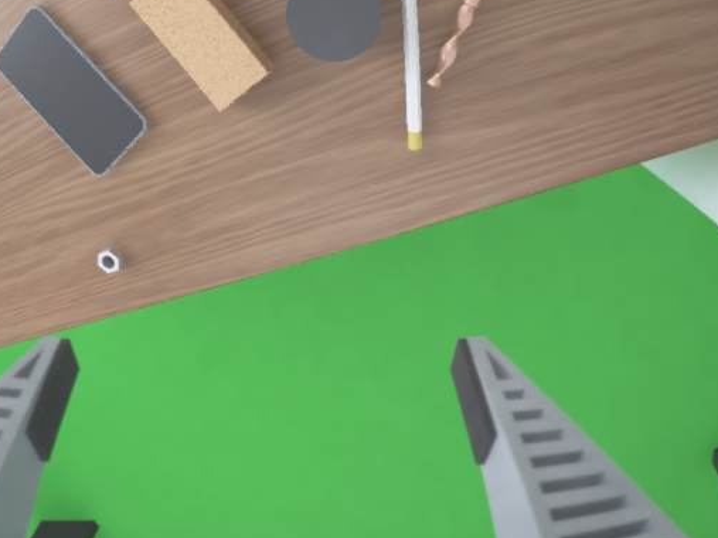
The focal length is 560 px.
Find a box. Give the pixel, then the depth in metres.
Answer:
(201, 34), 0.344 metres

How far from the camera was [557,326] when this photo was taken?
48.52 inches

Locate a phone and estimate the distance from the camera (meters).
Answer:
(70,91), 0.385 meters

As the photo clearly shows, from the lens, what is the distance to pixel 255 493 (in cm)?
154.2

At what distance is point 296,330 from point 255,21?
0.958m

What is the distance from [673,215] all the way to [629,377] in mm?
425

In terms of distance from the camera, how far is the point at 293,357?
130.5cm

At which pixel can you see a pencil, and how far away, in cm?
(411, 61), 36.8 cm

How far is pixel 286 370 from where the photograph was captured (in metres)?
1.323

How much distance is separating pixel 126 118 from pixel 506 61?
0.286 m

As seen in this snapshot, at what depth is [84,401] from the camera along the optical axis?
4.683 ft

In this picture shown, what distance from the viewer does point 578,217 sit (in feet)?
3.651

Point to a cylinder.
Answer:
(333, 14)

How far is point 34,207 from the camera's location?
44.1cm

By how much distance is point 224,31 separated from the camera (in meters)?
0.343

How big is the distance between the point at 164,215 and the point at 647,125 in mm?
391

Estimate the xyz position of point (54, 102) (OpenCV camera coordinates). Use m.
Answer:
(-0.240, -0.133, 0.389)

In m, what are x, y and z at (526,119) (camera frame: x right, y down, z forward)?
(0.124, -0.107, 0.391)
